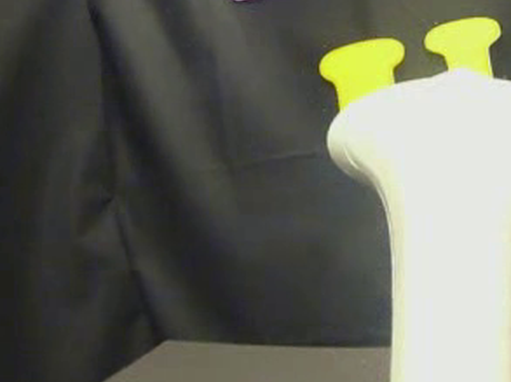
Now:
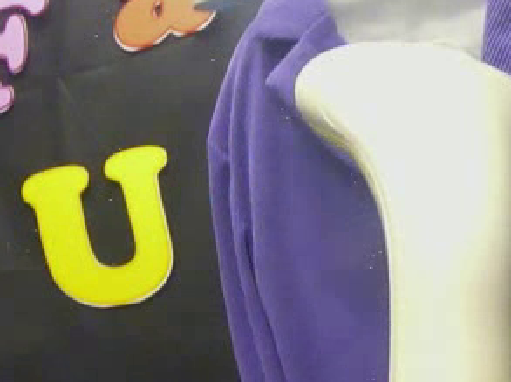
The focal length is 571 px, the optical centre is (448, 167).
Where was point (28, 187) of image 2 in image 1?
[328, 62]
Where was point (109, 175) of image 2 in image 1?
[429, 47]
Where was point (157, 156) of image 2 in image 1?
[489, 27]
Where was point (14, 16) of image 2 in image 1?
out of view
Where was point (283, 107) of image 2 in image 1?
out of view
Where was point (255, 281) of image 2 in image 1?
out of view
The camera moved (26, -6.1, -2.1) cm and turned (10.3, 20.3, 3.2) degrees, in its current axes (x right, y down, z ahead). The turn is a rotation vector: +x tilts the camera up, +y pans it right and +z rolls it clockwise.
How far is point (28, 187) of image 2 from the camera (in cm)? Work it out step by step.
Same point in image 1: (328, 62)
Lens distortion: too large to triangulate
Depth: about 86.5 cm
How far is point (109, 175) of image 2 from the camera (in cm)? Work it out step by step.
Same point in image 1: (429, 47)
Lens distortion: too large to triangulate
Depth: about 91.2 cm
